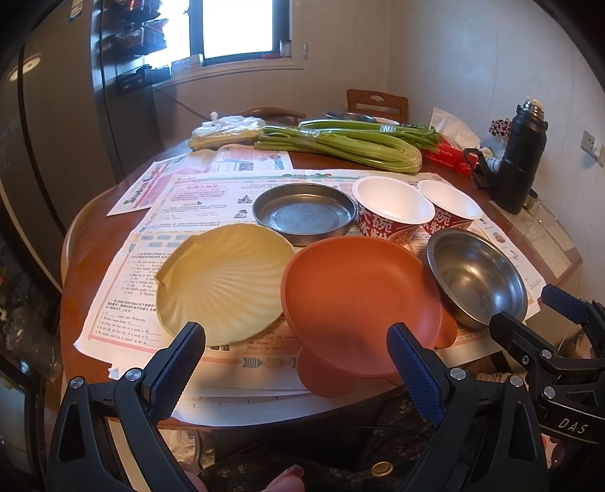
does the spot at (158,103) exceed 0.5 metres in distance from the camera Yes
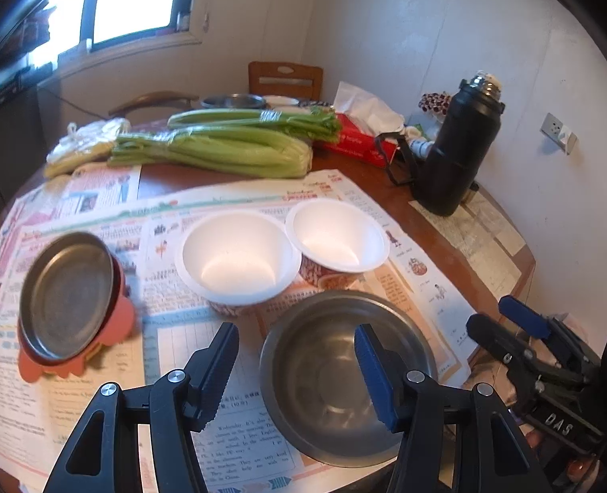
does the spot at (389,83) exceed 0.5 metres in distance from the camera Yes
